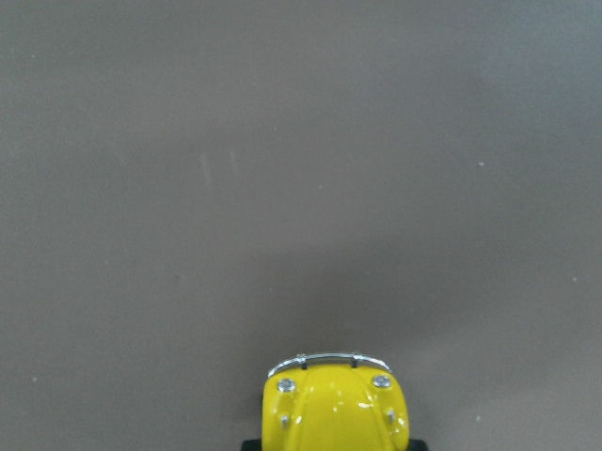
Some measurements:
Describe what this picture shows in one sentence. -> A shiny yellow object with a thin silver-coloured bar along its top edge sits at the bottom of the view, in front of a plain grey-brown surface with a few specks and faint marks.
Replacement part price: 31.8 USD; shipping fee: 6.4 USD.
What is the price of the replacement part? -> The replacement part costs 31.8 USD.
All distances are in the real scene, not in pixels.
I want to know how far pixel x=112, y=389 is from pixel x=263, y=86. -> 0.140 m
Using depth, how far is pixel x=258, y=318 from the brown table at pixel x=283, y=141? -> 0.077 m
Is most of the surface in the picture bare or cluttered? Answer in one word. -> Bare
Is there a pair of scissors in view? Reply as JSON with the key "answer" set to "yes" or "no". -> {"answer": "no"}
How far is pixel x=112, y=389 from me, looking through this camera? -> 0.162 m
